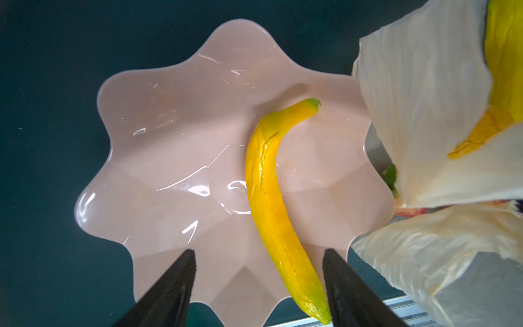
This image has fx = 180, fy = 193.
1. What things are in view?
Pink scalloped dish, yellow banana-shaped object, white bag-like material, dark gripper fingers
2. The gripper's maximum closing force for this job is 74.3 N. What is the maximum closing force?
The maximum closing force is 74.3 N.
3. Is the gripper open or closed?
The gripper is open.
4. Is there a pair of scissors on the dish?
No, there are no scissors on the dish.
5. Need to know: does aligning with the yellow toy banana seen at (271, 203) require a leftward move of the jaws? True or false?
false
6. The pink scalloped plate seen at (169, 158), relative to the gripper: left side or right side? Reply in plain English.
Easy: left.
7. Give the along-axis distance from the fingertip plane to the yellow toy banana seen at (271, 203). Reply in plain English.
85 mm from the fingertips.
